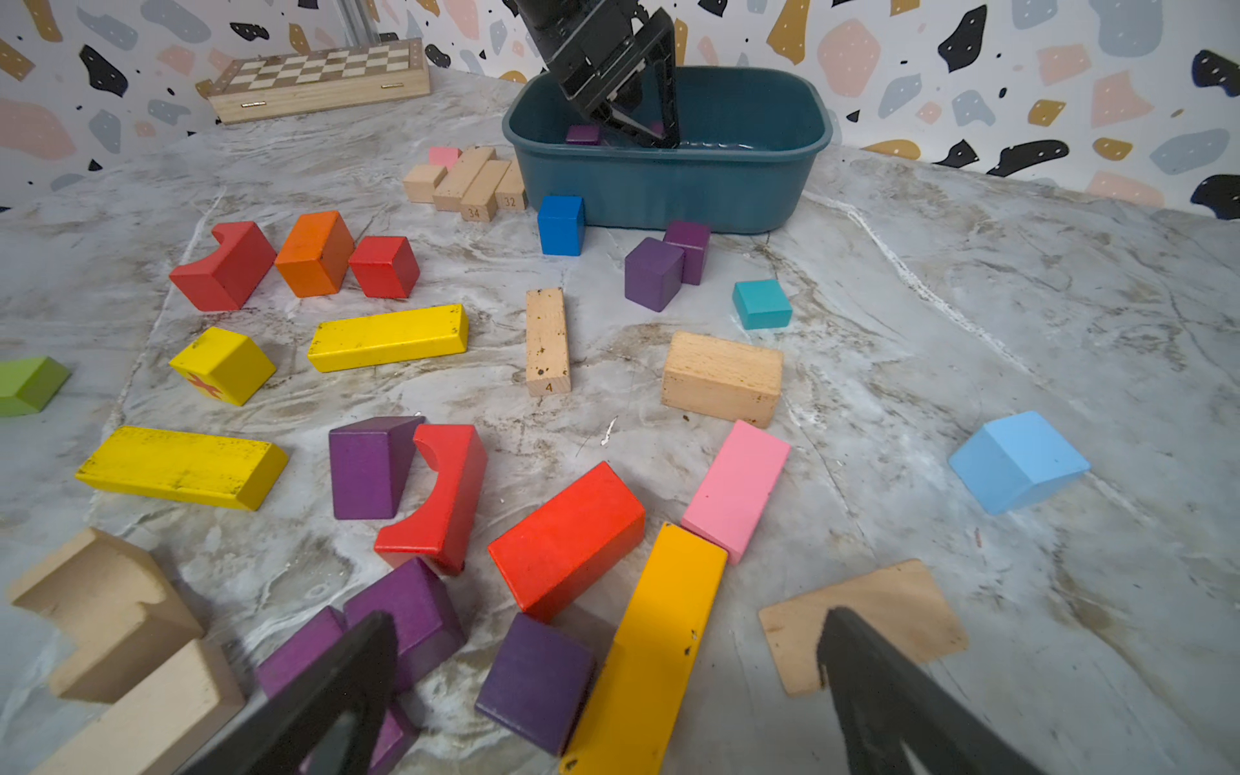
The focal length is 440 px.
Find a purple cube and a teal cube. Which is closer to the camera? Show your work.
Purple cube: pixel (531, 698), depth ≈ 14.1 cm
Teal cube: pixel (759, 299), depth ≈ 27.8 cm
Depths: 14.1 < 27.8
Closer: purple cube
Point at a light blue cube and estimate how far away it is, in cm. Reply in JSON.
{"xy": [1018, 461], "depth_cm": 18.6}
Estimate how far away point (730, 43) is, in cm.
47.2
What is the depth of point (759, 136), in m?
0.415
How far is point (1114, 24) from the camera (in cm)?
33.8
